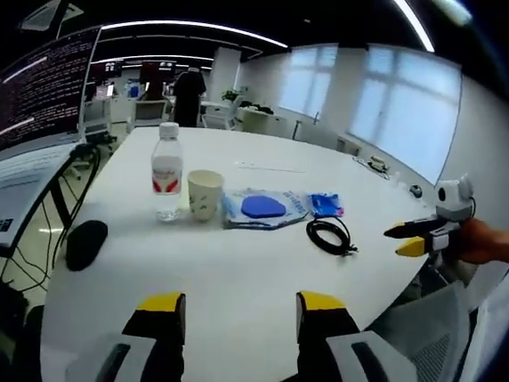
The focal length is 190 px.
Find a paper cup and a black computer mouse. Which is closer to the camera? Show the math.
Paper cup: at (205, 182), depth ≈ 33.3 cm
Black computer mouse: at (86, 238), depth ≈ 22.2 cm
Comparison: 22.2 < 33.3
Closer: black computer mouse
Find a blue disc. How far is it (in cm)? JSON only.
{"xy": [256, 207], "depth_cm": 41.2}
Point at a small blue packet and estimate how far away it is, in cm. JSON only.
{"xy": [326, 204], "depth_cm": 49.9}
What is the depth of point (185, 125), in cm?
249.0
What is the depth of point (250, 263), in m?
0.294
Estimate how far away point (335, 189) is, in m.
0.654
